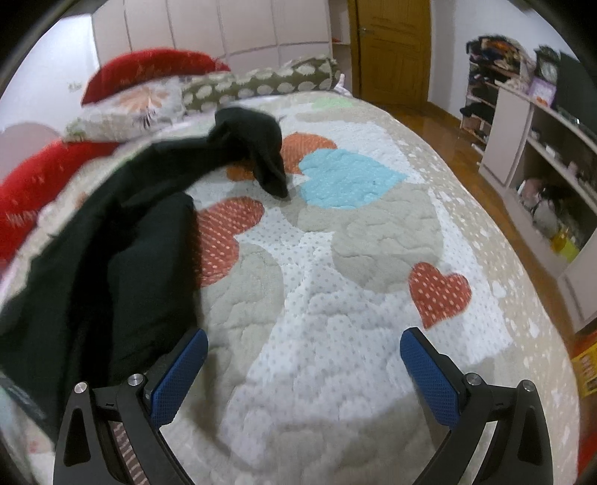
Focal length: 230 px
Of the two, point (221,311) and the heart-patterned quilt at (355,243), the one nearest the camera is point (221,311).
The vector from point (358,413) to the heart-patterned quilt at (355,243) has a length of 102 millimetres.
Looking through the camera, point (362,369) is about 101 millimetres away.
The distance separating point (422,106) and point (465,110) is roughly 1107 millimetres.
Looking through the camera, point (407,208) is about 161 millimetres away.
